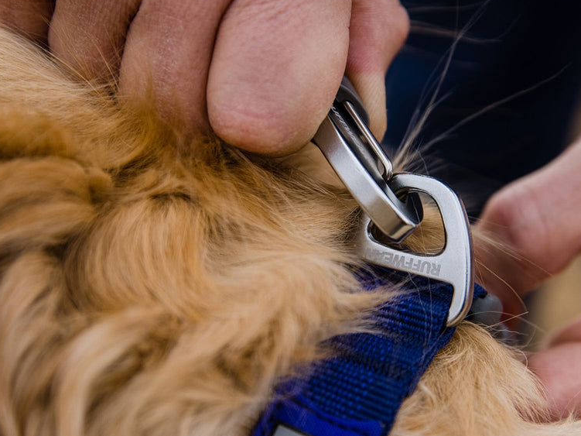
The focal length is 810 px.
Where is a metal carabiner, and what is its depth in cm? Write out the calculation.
Location: (363, 166)
Edge pixels: (332, 106), (404, 238)
Apparent size = sqrt((404 - 332)**2 + (238 - 106)**2) = 150 px
Actual size ~ 3.4 cm
Distance = focal length * actual size / apparent size = 810 * 3.4 / 150 = 18.4 cm
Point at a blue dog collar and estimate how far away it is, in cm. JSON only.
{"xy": [339, 415], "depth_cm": 16.2}
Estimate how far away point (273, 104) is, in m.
0.176
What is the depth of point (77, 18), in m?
0.186
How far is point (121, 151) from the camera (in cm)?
18.1
